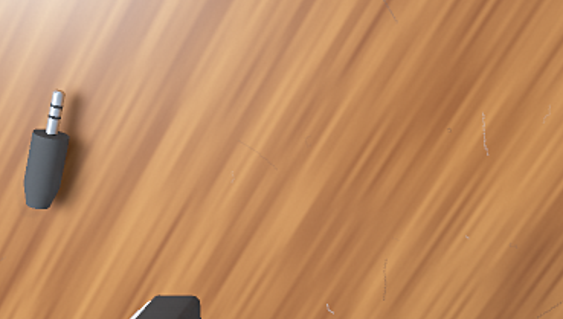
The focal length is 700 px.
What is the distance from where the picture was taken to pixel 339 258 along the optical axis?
0.755 ft

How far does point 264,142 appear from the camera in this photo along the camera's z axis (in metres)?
0.227

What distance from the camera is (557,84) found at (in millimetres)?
205

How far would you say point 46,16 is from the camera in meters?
0.231

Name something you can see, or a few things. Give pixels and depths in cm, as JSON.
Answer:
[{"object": "plug", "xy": [46, 157], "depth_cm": 23.0}]
